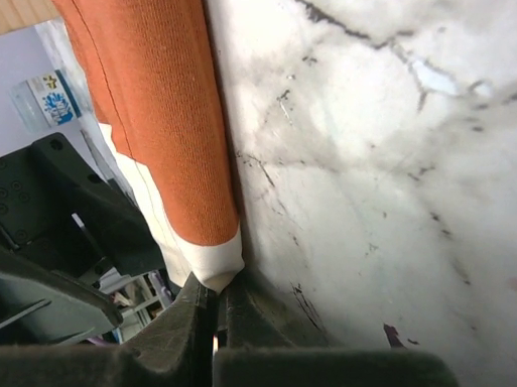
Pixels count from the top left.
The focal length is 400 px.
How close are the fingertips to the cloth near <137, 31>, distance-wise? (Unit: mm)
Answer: 96mm
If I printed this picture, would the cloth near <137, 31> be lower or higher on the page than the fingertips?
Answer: higher
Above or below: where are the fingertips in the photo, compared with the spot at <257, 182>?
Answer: below
